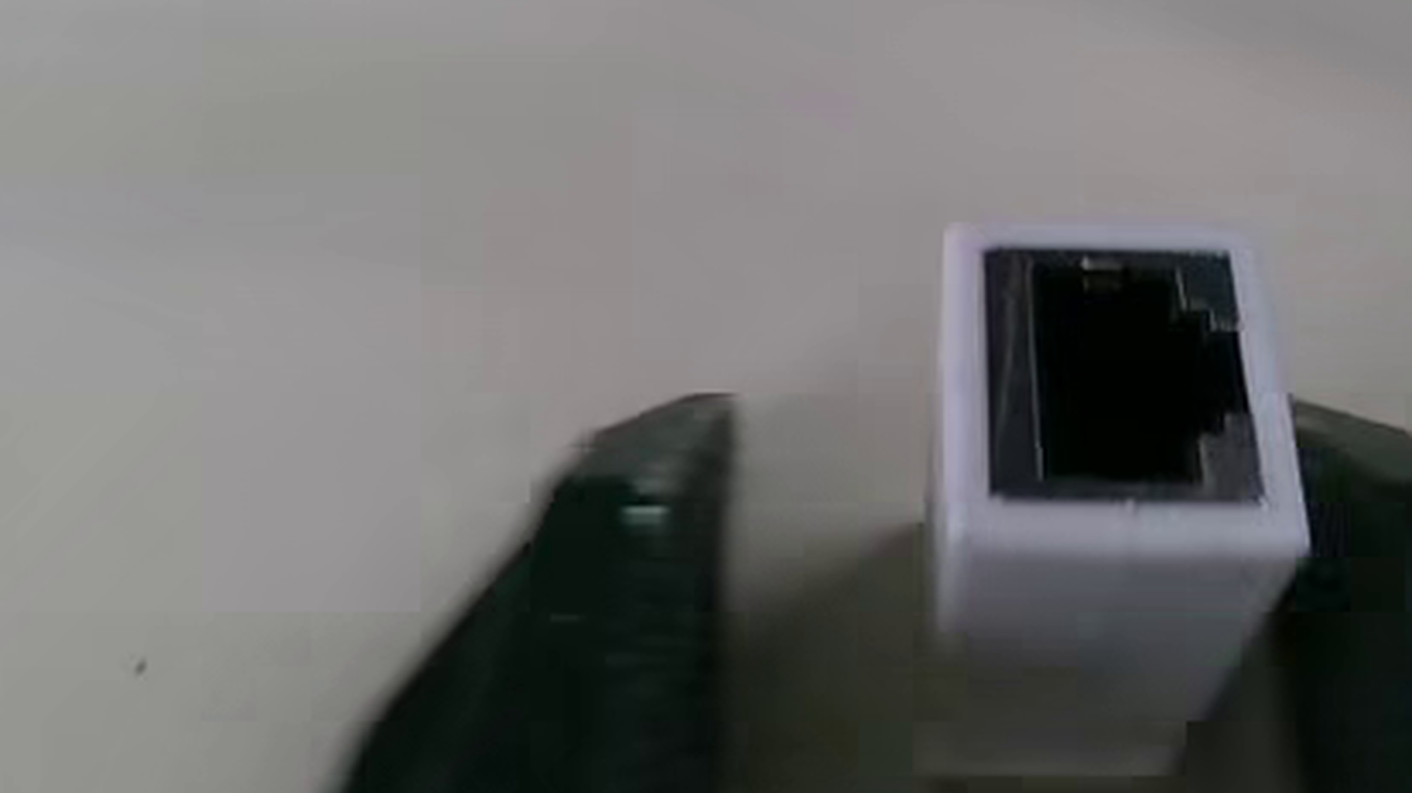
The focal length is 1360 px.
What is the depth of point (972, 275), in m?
0.083
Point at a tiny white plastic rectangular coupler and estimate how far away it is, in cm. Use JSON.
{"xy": [1099, 620], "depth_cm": 7.6}
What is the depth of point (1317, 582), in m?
0.084
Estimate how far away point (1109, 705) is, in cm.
8.3
